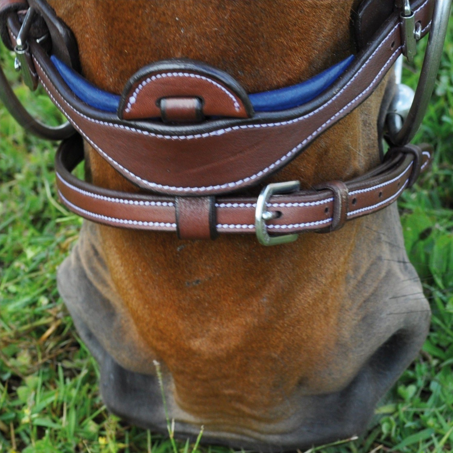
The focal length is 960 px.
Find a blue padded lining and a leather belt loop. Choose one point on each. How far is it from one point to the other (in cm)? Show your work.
Blue padded lining: pixel (256, 98), depth ~ 37.2 cm
Leather belt loop: pixel (337, 204), depth ~ 39.6 cm
Offset across the image ~ 5.3 cm
Depth offset = 39.6 - 37.2 = 2.4 cm
Straight-line distance = sqrt(offset across the image**2 + depth offset**2) = sqrt(5.3**2 + 2.4**2) = 5.8 cm
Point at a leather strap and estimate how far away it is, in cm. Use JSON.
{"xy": [237, 208], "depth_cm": 38.5}
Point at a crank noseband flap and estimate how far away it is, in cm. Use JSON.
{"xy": [185, 88], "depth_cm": 36.5}
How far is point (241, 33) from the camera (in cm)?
36.1
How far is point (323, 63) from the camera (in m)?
0.383
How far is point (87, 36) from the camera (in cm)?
38.1
